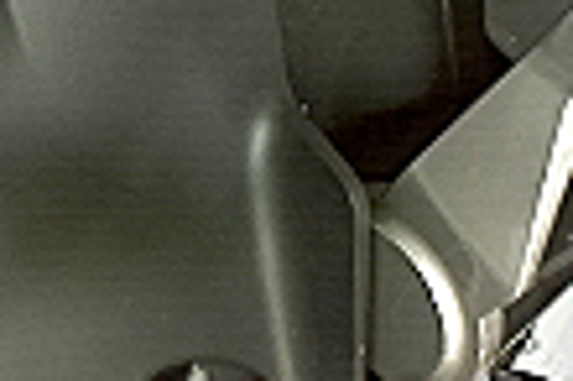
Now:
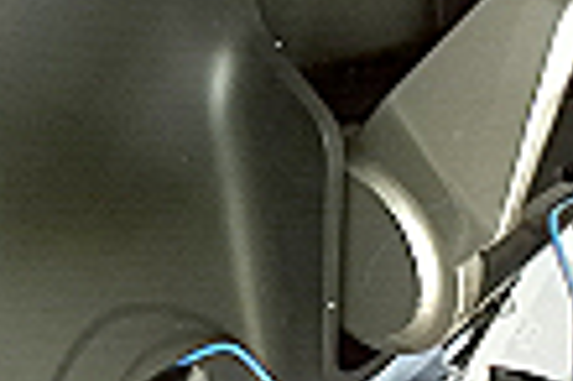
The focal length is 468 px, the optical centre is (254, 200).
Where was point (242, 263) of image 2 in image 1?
[276, 310]
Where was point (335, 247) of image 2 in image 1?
[363, 296]
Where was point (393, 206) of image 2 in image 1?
[416, 259]
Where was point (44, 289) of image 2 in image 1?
[103, 339]
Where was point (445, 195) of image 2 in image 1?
[464, 250]
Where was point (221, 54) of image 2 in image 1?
[257, 125]
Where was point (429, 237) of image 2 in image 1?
[451, 288]
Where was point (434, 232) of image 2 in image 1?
[455, 283]
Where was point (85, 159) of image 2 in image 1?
[141, 223]
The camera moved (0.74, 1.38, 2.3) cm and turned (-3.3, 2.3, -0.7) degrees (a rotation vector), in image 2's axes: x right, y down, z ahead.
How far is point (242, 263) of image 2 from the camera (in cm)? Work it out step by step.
Same point in image 1: (276, 310)
Lens distortion: small
Corrected for the turn = (276, 310) rotated by (3.3, -2.3, 0.7) degrees = (256, 282)
Disparity in y = 282 - 263 = 19 px
Pixels from centre = 282 - 200 = 82 px
Depth = (focal length * move down - pixels from centre * move ahead) / disparity = (468 * 1.38 - 82 * 2.3) / 19 = (645.84 - 188.6) / 19 = 457.24 / 19 = 24.1 cm
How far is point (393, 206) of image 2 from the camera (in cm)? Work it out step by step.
Same point in image 1: (416, 259)
Lens distortion: small
Corrected for the turn = (416, 259) rotated by (3.3, -2.3, 0.7) degrees = (394, 233)
Disparity in y = 233 - 206 = 27 px
Pixels from centre = 233 - 200 = 33 px
Depth = (focal length * move down - pixels from centre * move ahead) / disparity = (468 * 1.38 - 33 * 2.3) / 27 = (645.84 - 75.9) / 27 = 569.94 / 27 = 21.1 cm
